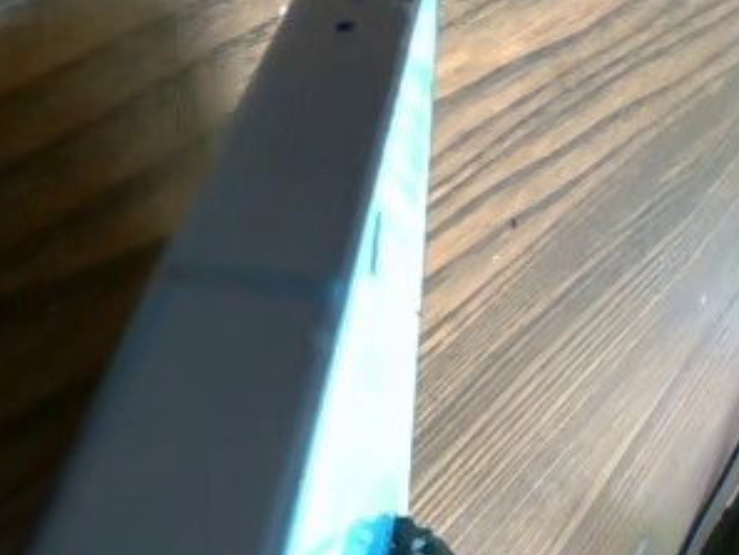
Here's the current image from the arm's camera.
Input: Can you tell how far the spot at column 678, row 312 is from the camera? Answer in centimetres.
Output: 27.3 centimetres, roughly.
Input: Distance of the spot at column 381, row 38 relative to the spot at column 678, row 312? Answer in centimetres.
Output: My estimate is 22.4 centimetres.
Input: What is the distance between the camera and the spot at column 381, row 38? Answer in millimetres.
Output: Depth: 75 millimetres.
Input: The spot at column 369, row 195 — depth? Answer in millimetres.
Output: Somewhere near 64 millimetres.
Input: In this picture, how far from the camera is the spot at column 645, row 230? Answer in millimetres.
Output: Depth: 220 millimetres.
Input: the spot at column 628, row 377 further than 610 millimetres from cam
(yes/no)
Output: no
